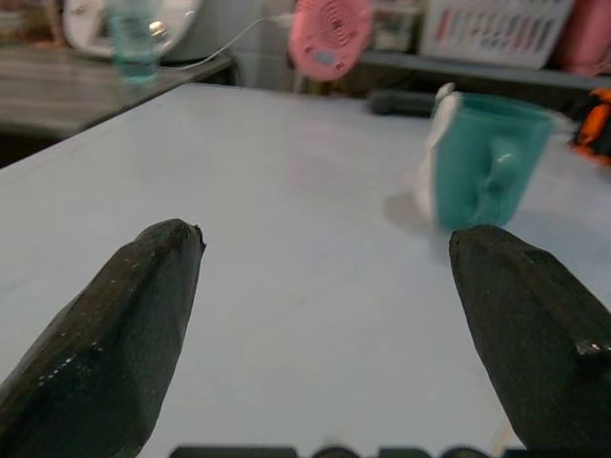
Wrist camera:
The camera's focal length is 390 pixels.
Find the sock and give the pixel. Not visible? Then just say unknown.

unknown

what is distance of the mug to the camera
Not visible? Then just say unknown.

25.7 centimeters

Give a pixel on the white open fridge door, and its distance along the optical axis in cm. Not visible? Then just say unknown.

unknown

Judging from the image, how far is the spot at pixel [456, 177] from the spot at pixel [516, 385]?

22.0 centimeters

Checking: how far is the spot at pixel [233, 369] from my camera right now?

17.8 centimeters

